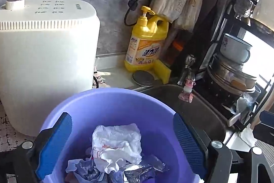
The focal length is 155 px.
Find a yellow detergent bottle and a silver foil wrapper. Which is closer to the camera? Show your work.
Yellow detergent bottle: at (147, 42), depth ≈ 51.6 cm
Silver foil wrapper: at (137, 179), depth ≈ 18.3 cm
Compare the depths: 18.3 < 51.6
Closer: silver foil wrapper
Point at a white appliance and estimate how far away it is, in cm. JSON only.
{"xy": [41, 63], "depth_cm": 19.4}
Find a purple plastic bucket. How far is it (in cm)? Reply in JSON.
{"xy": [122, 103], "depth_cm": 23.8}
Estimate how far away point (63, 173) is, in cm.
18.7
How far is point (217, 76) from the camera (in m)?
0.50
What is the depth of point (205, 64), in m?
0.62
